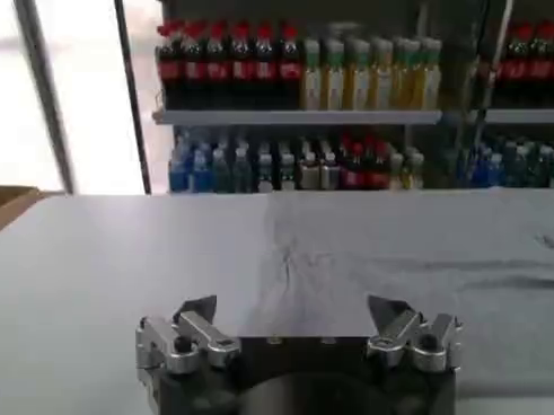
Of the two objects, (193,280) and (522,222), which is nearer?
(193,280)

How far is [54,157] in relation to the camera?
5.962 ft

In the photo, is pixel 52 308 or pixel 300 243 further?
pixel 300 243

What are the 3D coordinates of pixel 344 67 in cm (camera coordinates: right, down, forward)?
(20.3, -42.2, 112.5)

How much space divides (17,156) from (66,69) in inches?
21.41

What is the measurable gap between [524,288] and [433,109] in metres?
0.98

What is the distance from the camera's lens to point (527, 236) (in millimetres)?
360

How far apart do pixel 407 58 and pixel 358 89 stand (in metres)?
0.17

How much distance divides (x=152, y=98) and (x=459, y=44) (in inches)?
36.67

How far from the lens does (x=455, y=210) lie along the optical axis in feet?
1.34

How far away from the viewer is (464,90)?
1.04 meters

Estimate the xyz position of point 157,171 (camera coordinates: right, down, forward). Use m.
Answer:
(-0.444, -0.131, 1.375)

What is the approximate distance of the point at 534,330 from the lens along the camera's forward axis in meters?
0.25

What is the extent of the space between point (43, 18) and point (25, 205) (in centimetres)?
82.7

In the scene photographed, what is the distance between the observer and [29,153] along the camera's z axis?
6.066ft

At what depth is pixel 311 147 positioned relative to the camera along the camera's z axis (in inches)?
51.38

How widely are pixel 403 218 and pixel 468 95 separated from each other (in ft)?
2.72

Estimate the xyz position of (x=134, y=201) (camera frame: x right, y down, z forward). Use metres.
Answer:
(-0.163, -0.007, 0.423)

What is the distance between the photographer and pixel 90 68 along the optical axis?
1.67m

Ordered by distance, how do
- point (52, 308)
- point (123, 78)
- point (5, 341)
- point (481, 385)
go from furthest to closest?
1. point (123, 78)
2. point (52, 308)
3. point (5, 341)
4. point (481, 385)

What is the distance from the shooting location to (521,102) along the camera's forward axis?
1.17 m

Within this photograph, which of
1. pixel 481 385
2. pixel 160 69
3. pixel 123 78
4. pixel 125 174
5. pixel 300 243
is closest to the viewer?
pixel 481 385

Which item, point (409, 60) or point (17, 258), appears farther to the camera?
point (409, 60)
